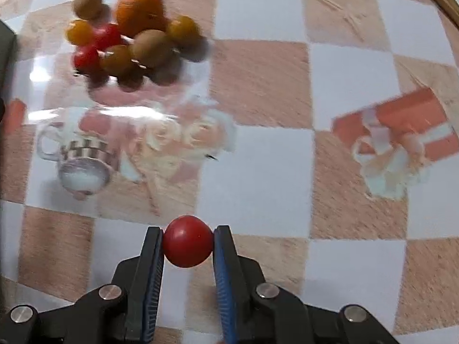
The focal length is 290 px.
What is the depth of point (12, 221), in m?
0.20
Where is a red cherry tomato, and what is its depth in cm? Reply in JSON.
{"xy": [188, 240], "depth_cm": 11.1}
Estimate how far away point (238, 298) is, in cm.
7.4
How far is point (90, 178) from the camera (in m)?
0.19
